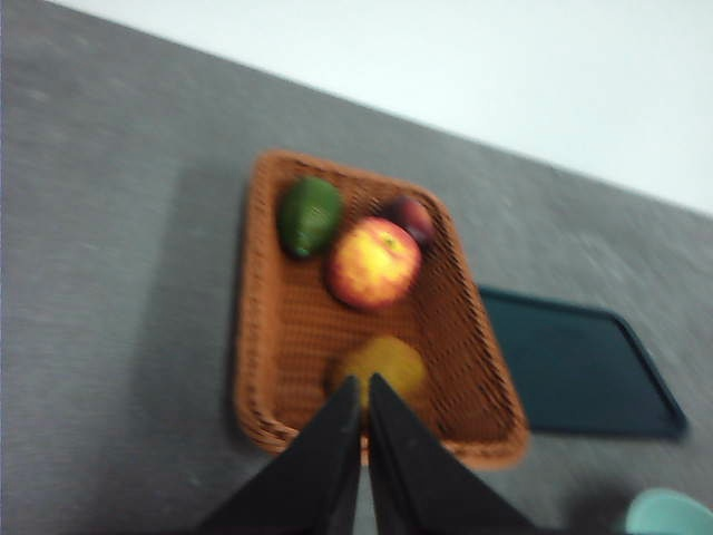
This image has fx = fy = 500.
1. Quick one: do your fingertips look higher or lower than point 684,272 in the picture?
lower
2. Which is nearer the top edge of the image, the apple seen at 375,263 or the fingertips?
the apple seen at 375,263
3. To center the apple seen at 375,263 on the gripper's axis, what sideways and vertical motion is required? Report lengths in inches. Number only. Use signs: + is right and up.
0.3, -2.4
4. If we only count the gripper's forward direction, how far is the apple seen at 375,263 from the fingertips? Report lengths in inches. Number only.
10.3
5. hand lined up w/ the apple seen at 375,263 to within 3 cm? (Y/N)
N
